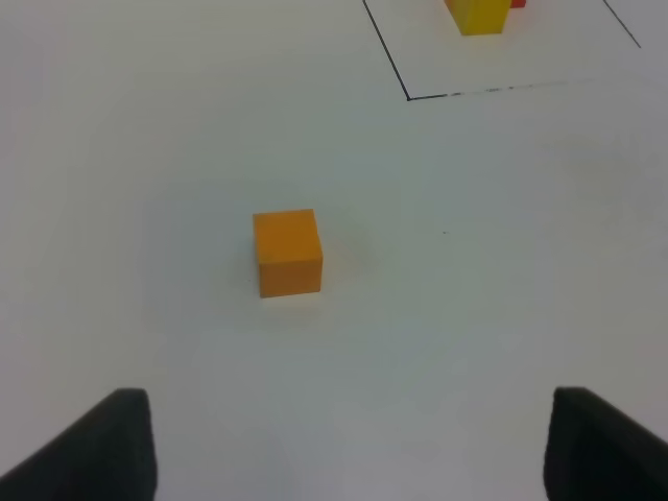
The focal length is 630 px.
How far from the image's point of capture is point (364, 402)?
0.373 meters

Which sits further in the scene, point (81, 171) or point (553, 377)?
point (81, 171)

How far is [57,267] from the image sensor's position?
42.3 cm

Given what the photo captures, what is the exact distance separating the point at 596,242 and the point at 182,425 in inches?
11.85

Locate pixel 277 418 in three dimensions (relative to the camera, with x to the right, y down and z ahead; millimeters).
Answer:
(-32, 98, 366)

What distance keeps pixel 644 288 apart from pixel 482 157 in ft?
0.491

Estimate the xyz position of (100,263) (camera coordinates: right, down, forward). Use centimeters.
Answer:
(-15.5, 1.1, 42.6)

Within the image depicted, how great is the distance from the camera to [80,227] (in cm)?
44.3

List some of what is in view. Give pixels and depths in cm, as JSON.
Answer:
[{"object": "orange cube", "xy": [287, 252], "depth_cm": 38.4}]

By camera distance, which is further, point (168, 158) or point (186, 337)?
point (168, 158)

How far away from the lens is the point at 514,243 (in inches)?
17.50

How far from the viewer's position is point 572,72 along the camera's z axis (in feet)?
1.831

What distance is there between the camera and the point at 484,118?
1.707 feet

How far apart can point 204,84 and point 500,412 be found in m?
0.353

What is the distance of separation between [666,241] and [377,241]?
0.664 ft

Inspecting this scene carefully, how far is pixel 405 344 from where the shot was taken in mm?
396

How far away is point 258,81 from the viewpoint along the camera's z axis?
540 mm

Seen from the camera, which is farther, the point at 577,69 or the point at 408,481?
the point at 577,69
